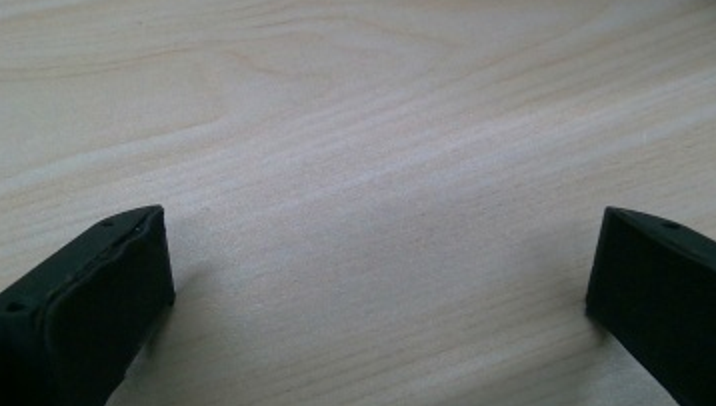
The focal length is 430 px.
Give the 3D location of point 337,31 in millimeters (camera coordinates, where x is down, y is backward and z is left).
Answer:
(-53, -133, 7)

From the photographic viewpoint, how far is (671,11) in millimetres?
142

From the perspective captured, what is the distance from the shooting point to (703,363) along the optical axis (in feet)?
0.216

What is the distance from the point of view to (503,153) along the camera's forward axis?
115 mm

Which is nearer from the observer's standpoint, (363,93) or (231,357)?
(231,357)

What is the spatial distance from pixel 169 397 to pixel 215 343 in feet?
0.045

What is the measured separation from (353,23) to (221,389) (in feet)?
0.356

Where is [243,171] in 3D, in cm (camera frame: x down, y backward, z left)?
(-0.8, -11.0, 3.0)

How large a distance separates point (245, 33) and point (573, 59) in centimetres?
9.9

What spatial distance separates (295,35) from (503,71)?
0.063m

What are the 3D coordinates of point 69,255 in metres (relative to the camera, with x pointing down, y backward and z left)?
(0.008, -0.064, 0.045)

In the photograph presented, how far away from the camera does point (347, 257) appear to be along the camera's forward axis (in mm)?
102

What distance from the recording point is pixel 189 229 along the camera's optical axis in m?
0.103

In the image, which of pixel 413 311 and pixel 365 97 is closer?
pixel 413 311

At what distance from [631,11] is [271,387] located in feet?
0.504

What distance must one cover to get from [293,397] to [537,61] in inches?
4.46

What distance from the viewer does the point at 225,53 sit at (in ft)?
0.419

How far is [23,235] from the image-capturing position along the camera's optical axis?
0.101 m

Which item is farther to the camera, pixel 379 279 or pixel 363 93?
pixel 363 93

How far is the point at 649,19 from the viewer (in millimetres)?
140

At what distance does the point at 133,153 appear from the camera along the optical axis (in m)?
0.112
